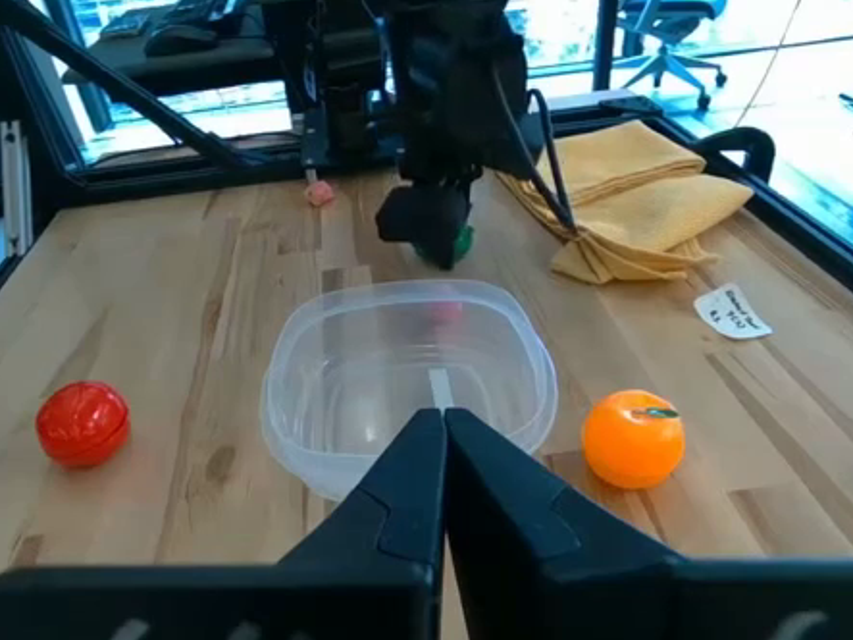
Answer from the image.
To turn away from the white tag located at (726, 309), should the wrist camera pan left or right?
left
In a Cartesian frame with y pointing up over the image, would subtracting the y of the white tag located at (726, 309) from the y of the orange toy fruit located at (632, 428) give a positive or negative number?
negative
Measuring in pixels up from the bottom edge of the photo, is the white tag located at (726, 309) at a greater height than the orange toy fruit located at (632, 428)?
yes
